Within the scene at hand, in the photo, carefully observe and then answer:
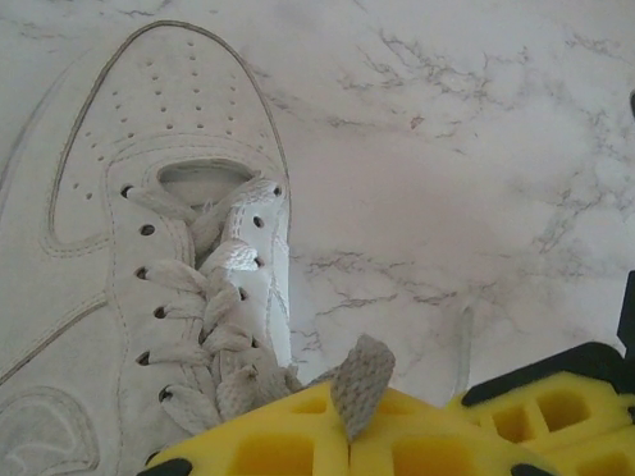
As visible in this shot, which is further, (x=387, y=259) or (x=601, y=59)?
(x=601, y=59)

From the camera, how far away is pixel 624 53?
18.51 inches

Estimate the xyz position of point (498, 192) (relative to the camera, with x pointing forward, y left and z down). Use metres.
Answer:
(0.313, -0.115, -0.029)

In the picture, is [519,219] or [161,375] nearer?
[161,375]

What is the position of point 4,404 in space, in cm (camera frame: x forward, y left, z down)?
(12.1, 7.4, 4.0)

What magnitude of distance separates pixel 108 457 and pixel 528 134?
0.335 m

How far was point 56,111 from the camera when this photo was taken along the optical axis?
0.168 metres

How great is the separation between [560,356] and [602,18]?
483 millimetres

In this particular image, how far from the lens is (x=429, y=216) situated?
278 millimetres

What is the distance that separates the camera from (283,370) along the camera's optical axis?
0.398 ft

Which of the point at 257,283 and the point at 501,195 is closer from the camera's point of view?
the point at 257,283

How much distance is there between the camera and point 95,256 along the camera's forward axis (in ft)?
0.451

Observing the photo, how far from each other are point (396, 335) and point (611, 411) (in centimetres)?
14.2

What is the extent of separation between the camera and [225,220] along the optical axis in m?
0.141

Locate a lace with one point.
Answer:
(361,385)

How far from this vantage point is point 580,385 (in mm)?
110

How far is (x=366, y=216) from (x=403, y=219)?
0.024 m

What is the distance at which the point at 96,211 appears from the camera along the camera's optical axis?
0.144m
